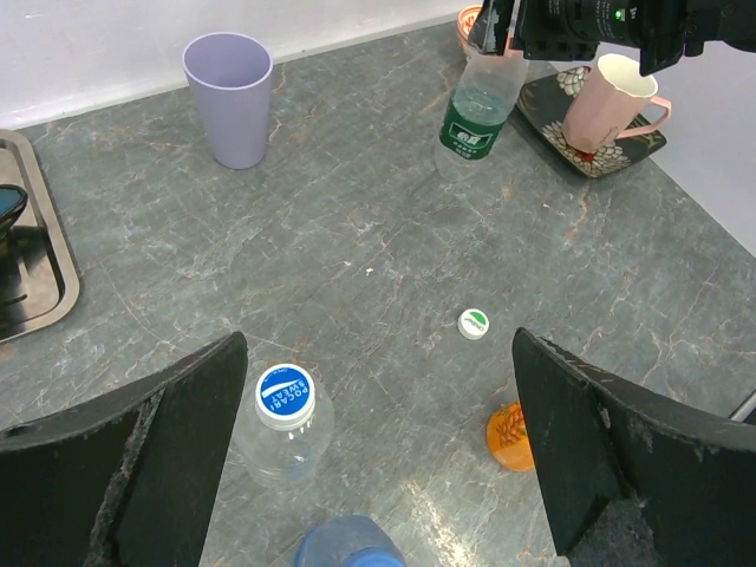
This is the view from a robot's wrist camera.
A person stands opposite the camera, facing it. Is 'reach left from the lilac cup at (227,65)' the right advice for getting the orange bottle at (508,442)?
yes
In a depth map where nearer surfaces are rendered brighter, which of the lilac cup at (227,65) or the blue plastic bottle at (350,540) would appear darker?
the lilac cup
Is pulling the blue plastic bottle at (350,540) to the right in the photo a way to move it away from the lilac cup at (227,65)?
yes
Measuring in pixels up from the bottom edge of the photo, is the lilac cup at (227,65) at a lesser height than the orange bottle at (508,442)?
no
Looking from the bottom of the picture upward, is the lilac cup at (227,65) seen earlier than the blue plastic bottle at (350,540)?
no
